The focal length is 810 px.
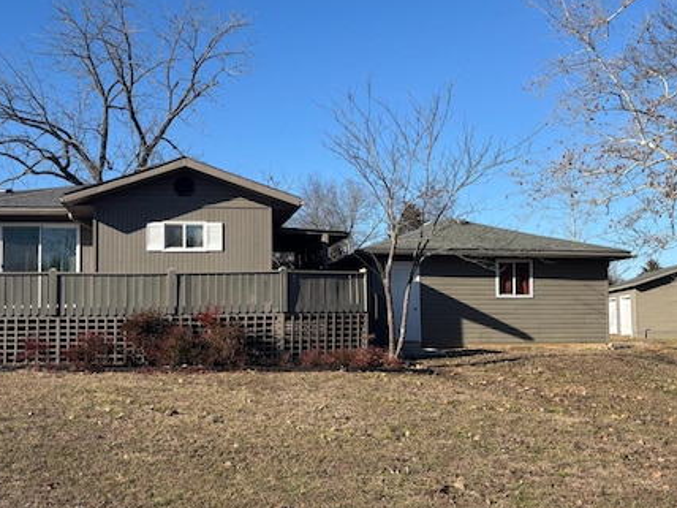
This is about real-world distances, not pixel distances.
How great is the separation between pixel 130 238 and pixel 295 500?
35.2ft

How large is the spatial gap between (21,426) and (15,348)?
557 cm

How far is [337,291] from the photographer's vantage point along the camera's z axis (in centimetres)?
1495

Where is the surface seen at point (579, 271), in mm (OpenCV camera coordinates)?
(6326, 440, 22037)

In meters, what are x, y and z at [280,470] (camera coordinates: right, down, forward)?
(-0.50, 1.86, 7.12)

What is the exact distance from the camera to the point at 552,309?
21.8 meters

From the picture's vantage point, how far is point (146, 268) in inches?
633

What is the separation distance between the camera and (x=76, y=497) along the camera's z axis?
6.18m

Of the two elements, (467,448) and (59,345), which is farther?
(59,345)

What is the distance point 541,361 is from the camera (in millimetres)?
15540

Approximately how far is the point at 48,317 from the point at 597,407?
8.80 meters

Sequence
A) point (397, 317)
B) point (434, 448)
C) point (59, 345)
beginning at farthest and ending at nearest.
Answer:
point (397, 317), point (59, 345), point (434, 448)

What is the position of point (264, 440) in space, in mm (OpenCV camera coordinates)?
(-741, 1863, 8228)

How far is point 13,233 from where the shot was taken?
17120 mm

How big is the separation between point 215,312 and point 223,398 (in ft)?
12.1

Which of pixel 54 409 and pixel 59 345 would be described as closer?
pixel 54 409

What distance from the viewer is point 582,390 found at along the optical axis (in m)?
12.3

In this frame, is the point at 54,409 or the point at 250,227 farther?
the point at 250,227

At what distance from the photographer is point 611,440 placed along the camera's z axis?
8794 millimetres

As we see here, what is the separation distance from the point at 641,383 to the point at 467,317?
8.12 m

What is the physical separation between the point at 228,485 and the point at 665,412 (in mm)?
6466

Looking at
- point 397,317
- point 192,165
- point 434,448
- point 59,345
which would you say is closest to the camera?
point 434,448

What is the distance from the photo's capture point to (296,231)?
2007 centimetres
